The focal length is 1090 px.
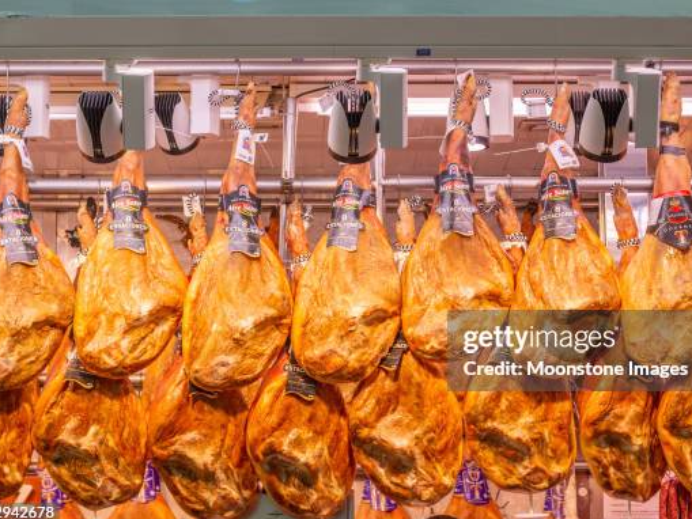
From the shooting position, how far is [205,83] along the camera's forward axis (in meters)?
3.38

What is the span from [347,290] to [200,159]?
2.95 m

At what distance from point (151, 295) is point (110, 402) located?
442 millimetres

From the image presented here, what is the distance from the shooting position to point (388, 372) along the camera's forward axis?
3.46 m

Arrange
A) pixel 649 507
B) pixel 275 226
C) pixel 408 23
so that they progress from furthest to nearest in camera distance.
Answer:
1. pixel 649 507
2. pixel 275 226
3. pixel 408 23

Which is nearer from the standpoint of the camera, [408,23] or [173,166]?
[408,23]

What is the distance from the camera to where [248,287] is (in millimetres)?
3336

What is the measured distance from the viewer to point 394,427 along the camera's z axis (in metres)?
3.43

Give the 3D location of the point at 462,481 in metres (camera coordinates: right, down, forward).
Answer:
(0.51, 0.97, 4.73)

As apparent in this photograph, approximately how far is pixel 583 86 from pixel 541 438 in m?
1.22

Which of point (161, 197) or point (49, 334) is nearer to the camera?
point (49, 334)

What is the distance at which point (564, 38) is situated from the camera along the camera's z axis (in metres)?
3.17

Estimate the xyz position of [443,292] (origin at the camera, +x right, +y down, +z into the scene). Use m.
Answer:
(0.30, 0.10, 3.31)

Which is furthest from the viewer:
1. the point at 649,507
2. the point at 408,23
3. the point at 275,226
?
the point at 649,507

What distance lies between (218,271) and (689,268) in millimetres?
1432

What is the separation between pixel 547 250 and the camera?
336 centimetres

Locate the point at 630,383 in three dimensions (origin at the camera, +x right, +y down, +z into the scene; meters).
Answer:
(0.91, 0.40, 3.47)

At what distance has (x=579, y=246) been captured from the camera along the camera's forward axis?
3.35 m

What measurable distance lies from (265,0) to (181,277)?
911 mm

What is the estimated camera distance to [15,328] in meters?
3.35

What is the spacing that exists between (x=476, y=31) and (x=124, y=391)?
1.62 meters

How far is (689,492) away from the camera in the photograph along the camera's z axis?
3.65 meters

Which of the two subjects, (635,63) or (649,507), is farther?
(649,507)
